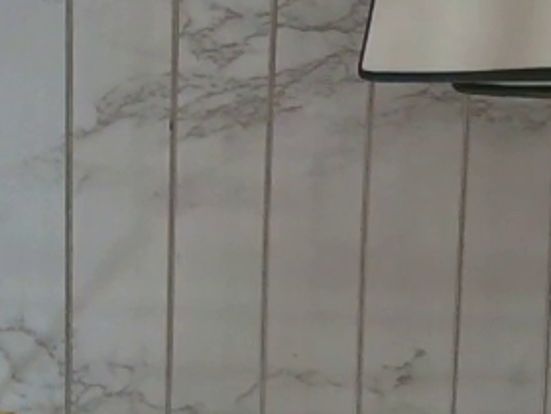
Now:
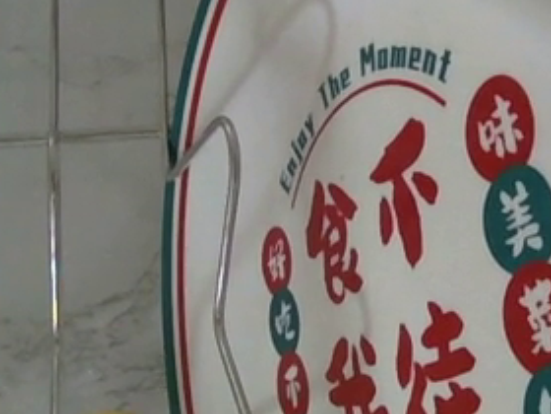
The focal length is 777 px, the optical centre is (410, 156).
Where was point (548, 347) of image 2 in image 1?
out of view
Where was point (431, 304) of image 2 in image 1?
out of view
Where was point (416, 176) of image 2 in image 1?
out of view
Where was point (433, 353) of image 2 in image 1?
out of view
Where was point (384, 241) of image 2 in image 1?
out of view
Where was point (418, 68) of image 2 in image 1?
out of view
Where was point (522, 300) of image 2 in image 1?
out of view
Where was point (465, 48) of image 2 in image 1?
out of view
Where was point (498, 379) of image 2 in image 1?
out of view
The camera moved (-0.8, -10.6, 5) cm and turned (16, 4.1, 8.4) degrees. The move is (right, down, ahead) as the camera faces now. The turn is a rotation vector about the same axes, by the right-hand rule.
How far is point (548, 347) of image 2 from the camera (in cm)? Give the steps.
Same point in image 1: out of view, so can't triangulate
Estimated depth ~ 11.5 cm
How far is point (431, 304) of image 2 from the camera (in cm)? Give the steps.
Same point in image 1: out of view, so can't triangulate
Estimated depth ~ 13.9 cm
